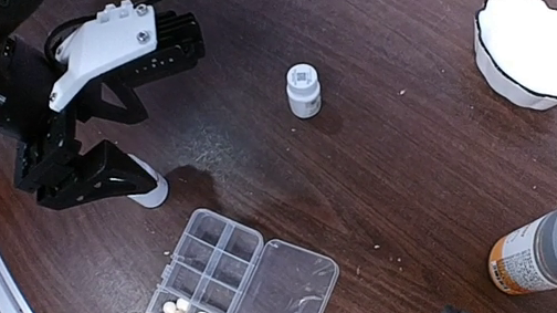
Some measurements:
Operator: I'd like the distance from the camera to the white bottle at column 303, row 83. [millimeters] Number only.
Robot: 312
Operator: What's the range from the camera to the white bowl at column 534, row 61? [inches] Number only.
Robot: 13.5
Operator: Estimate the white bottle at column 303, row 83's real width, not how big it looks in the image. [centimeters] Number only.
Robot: 2.8
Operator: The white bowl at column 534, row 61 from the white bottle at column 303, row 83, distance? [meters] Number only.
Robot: 0.258
